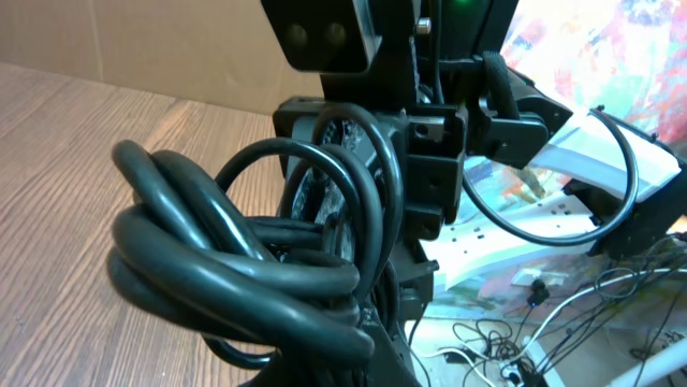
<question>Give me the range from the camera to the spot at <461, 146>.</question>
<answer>Its depth is about 16.2 centimeters.</answer>
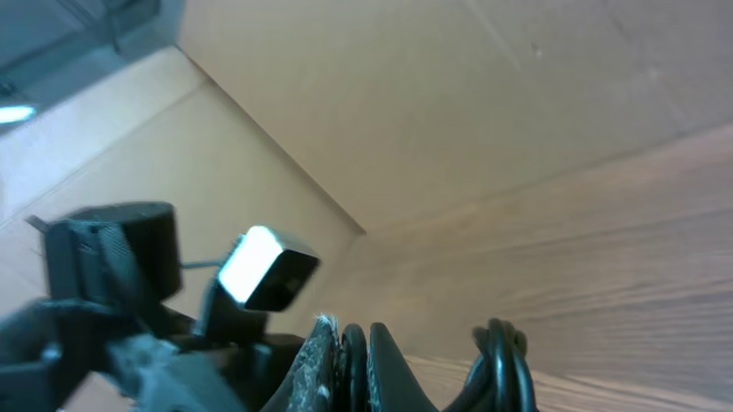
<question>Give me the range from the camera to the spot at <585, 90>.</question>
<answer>Its depth is about 55.4 centimeters.</answer>
